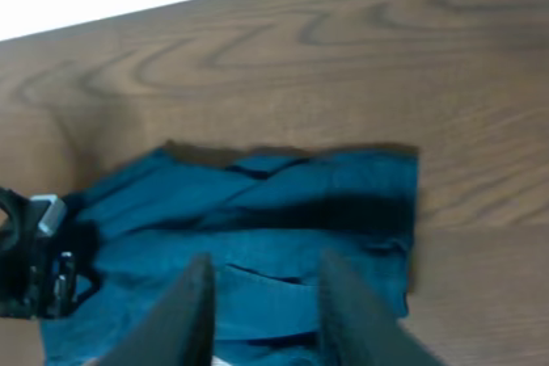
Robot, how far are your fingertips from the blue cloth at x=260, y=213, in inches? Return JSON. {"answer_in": 15.6}
